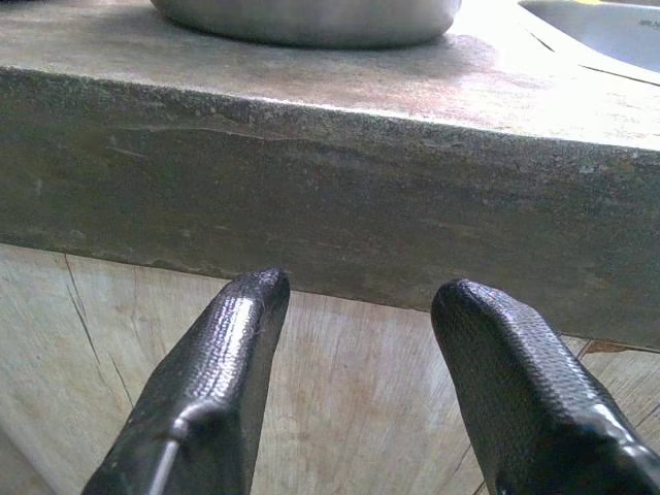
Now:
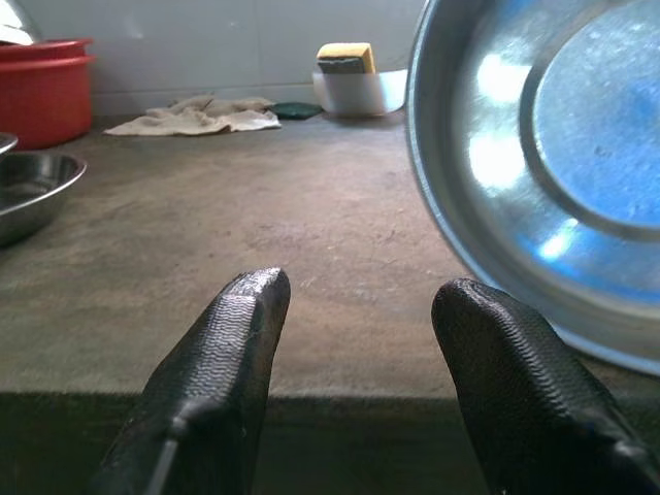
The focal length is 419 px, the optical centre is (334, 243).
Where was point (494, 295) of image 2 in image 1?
on the gripper
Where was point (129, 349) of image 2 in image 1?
[165, 65]
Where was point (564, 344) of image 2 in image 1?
on the gripper
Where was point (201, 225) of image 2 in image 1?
hidden
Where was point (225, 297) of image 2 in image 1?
on the gripper
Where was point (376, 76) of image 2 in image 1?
out of view
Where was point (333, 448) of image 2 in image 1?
[374, 186]
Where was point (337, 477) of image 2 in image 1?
[369, 229]
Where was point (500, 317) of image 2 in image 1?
on the gripper
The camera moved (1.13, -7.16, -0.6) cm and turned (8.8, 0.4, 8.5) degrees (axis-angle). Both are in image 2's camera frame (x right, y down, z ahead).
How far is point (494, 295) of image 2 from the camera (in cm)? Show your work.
Same point in image 1: it moves with the camera, so can't triangulate
Depth ≈ 8.8 cm
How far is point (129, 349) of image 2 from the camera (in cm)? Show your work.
Same point in image 1: (165, 65)
Lens distortion: small
With the camera's turn undone = (165, 65) rotated by (-8.8, -0.4, -8.5) degrees = (151, 162)
Disparity in y = 162 − 349 = -187 px
Pixels from centre = 162 − 243 = -81 px
Depth = (focal length × move down − pixels from centre × move ahead) / disparity = (419 × (-7.16) − (-81) × (-0.6)) / (-187) = (-3000.04 − 48.6) / (-187) = -3048.64 / (-187) = 16.3 cm
